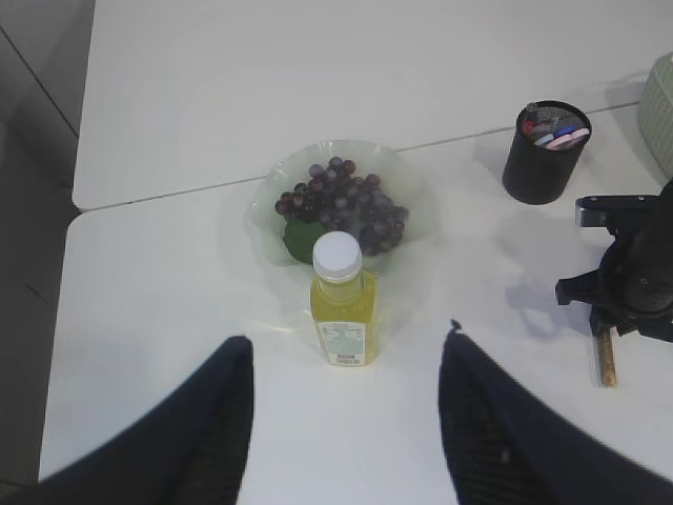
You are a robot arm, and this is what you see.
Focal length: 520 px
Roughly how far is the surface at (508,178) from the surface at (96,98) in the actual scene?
0.660 meters

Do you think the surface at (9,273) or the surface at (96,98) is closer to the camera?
The surface at (96,98)

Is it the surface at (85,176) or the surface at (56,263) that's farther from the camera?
The surface at (56,263)

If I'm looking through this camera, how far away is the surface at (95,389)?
0.587 meters

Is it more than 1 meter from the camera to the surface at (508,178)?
Nope

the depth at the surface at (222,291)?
0.639 meters

